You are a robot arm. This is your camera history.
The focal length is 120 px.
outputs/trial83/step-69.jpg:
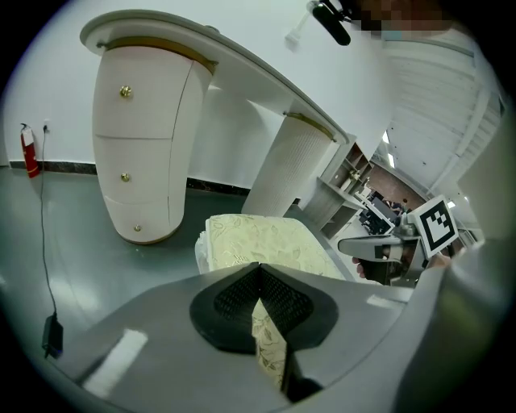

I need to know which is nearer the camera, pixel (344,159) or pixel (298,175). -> Pixel (298,175) is the nearer one.
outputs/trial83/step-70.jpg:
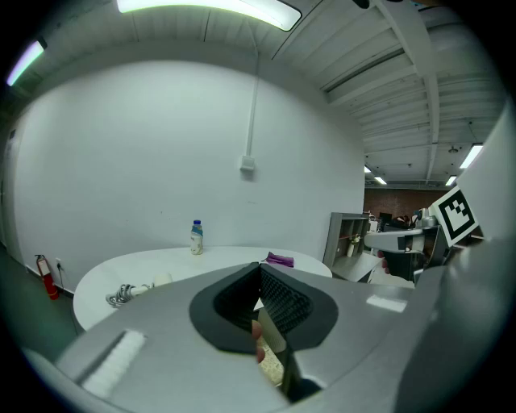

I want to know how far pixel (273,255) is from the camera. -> 69.2cm from the camera.
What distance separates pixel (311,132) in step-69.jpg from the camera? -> 48.7cm from the camera.
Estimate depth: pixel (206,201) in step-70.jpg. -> Pixel (206,201) in step-70.jpg sits about 76.2cm away.
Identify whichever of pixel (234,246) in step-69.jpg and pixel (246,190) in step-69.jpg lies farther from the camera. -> Pixel (246,190) in step-69.jpg is deeper.
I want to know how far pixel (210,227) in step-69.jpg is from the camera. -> Close to 19.8cm.
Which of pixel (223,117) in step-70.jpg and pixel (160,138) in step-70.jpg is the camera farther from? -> Pixel (223,117) in step-70.jpg is more distant.
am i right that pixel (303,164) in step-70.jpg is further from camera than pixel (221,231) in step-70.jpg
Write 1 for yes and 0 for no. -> 1
